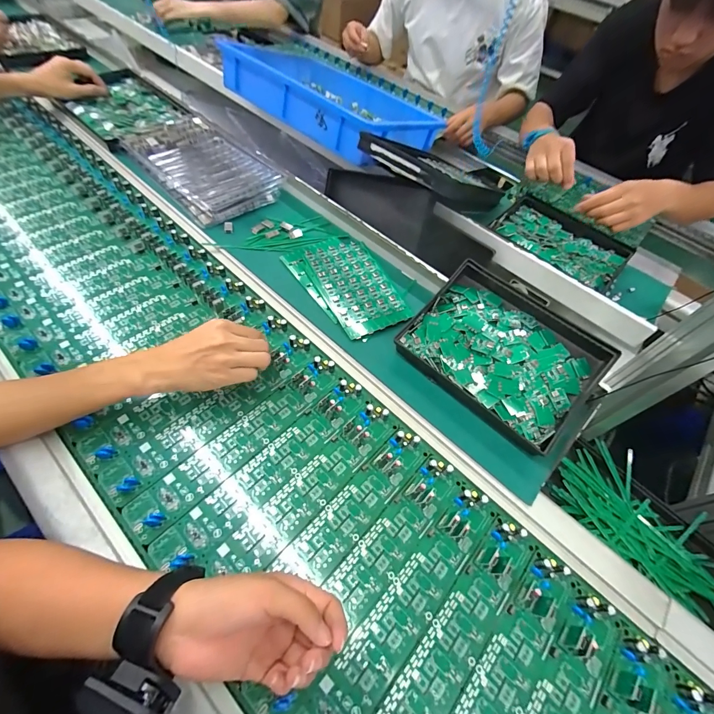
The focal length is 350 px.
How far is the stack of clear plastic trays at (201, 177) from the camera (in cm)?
65.5
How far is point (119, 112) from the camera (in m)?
0.71
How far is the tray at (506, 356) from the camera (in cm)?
46.2
